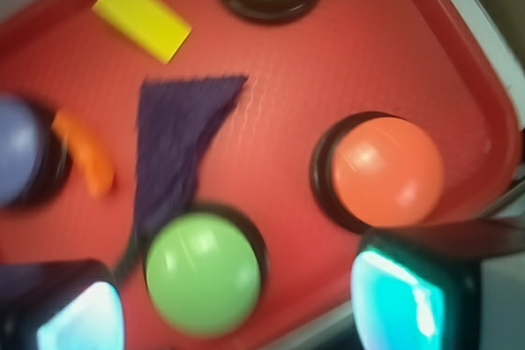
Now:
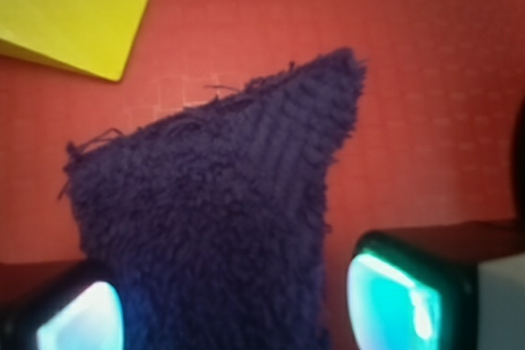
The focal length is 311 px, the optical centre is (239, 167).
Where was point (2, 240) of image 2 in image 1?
[113, 105]
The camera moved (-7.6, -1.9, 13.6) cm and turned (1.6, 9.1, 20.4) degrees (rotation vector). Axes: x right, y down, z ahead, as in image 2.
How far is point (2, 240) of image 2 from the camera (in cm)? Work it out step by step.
Same point in image 1: (113, 105)
Lens distortion: too large to triangulate
Depth by eye ≈ 8.1 cm
